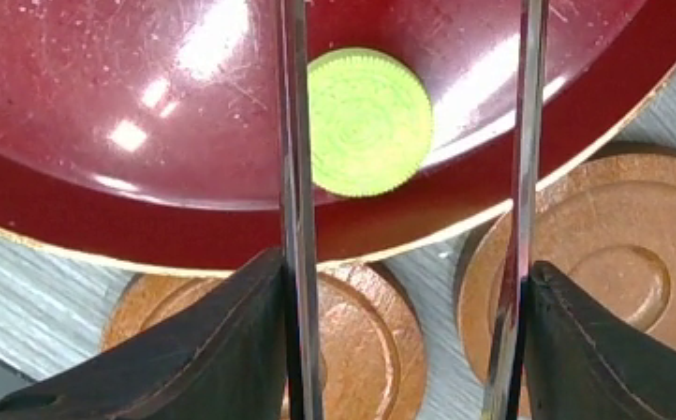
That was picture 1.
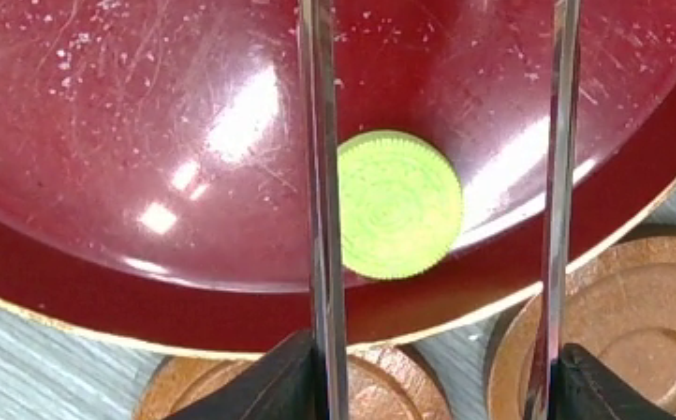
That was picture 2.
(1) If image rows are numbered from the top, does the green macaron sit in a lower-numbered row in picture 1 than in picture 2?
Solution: yes
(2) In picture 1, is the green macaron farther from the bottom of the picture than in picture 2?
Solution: yes
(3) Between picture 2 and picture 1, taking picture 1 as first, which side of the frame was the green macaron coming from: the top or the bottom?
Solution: the top
